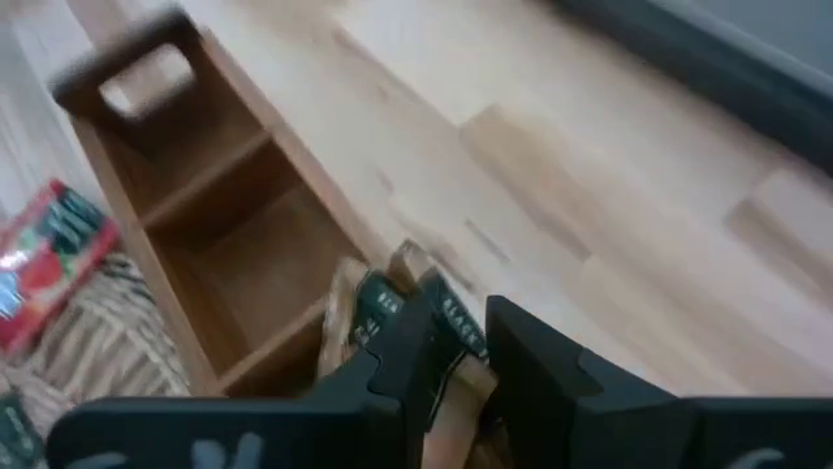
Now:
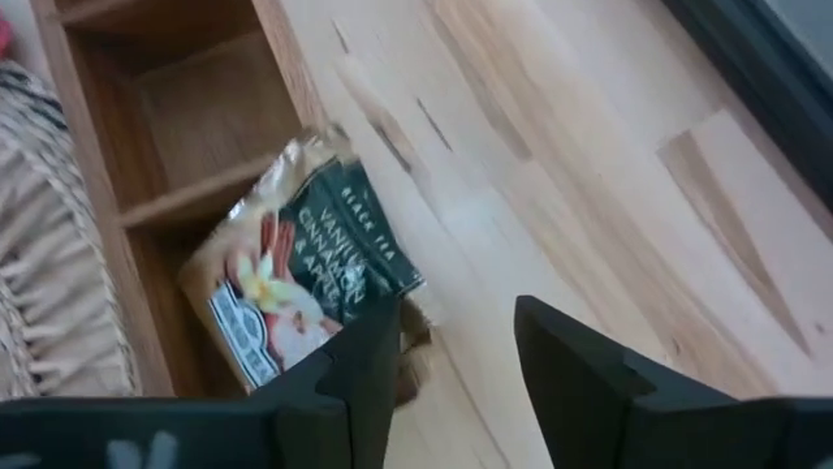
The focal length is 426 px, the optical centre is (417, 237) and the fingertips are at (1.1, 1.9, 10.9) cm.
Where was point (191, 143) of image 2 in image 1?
[260, 298]
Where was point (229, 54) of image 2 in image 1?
[279, 210]
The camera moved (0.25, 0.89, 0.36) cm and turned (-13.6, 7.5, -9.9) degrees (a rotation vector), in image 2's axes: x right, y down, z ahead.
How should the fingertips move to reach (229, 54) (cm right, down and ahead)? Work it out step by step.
Same point in image 1: (279, 210)
Lens distortion: small, but the shift is too small to rely on once the turn is undone
Estimated depth ~ 18.4 cm
Right of the camera = (x - centre x) * depth / focal length = (229 - 417) * 18.4 / 426 = -8.1 cm
Down from the camera = (y - centre y) * depth / focal length = (54 - 237) * 18.4 / 426 = -7.9 cm
Offset = (right, down, depth) - fingertips = (-8.1, -7.9, 18.4) - (1.1, 1.9, 10.9) = (-9.2, -9.8, 7.5) cm
Between the fingers? no
